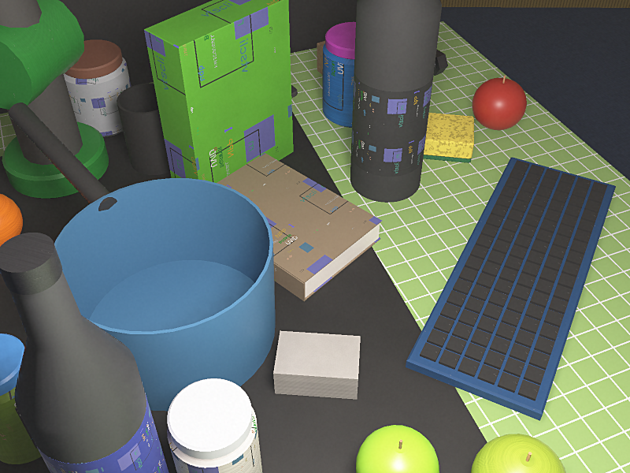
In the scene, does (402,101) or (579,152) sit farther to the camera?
(579,152)

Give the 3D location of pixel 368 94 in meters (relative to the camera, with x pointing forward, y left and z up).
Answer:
(0.771, -0.058, 0.154)

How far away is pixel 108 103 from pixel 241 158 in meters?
0.21

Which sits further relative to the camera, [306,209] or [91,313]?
[306,209]

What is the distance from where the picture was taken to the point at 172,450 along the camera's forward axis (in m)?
0.53

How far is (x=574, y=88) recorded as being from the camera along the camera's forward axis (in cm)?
276.2

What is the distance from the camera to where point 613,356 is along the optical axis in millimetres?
693

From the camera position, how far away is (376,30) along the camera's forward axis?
2.345 feet

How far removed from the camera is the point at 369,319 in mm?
727

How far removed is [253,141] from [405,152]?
0.614 ft

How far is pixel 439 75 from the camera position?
107.6cm

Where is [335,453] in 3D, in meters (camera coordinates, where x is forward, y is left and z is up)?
(0.618, -0.018, -0.189)

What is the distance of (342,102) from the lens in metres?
0.95

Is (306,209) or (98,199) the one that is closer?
(98,199)

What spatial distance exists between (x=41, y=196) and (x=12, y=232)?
92mm

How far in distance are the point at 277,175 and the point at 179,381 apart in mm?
318

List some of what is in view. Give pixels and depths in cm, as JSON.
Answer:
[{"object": "bottle", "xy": [75, 374], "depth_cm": 41.4}, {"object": "pot", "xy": [168, 271], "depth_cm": 77.3}]

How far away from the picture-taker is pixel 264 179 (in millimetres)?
849
